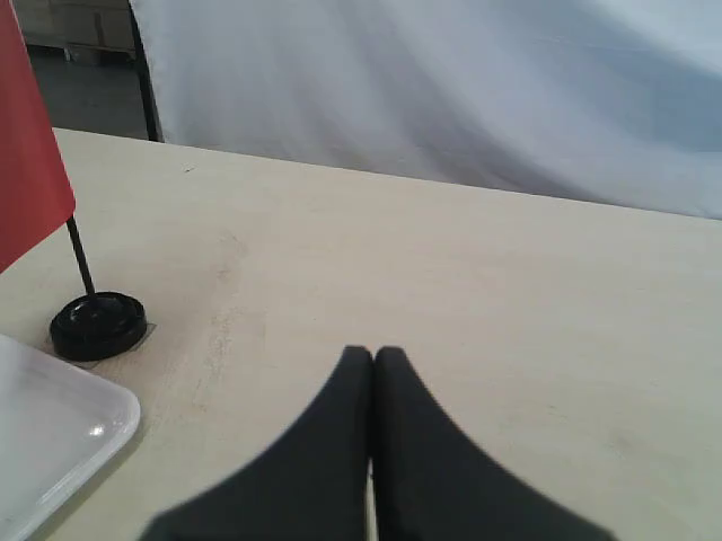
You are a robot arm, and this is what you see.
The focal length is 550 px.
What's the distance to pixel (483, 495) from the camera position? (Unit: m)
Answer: 0.064 meters
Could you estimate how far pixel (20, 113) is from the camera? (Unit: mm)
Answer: 266 millimeters
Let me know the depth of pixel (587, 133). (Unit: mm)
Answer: 1002 millimeters
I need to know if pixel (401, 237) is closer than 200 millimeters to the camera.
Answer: No
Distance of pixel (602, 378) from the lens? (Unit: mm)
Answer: 395 millimeters
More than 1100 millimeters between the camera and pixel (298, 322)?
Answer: No
